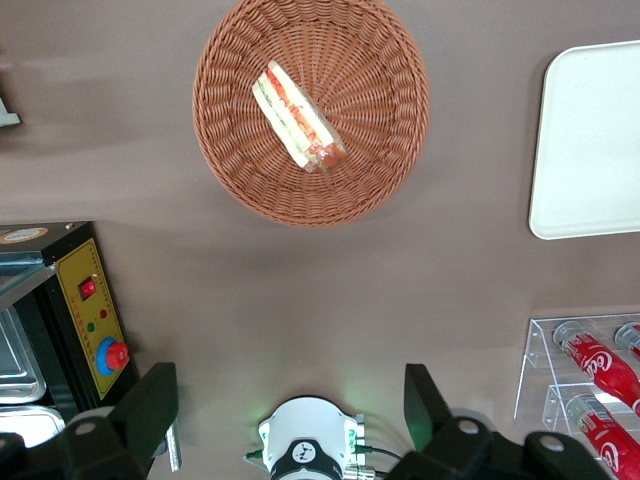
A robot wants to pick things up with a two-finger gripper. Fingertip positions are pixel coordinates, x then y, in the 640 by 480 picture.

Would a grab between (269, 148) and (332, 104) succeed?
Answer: Yes

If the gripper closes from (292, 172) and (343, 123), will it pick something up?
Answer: Yes

